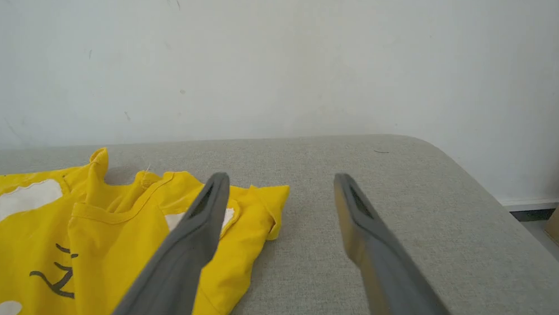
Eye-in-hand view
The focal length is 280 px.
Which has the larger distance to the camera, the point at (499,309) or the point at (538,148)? the point at (538,148)
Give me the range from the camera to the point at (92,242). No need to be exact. 9 inches
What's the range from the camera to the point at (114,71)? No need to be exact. 20 inches
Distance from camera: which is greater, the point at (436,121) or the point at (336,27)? the point at (436,121)
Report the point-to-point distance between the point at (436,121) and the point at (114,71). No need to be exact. 26 inches
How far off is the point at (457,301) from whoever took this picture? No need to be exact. 8 inches
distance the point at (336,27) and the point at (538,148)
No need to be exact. 22 inches
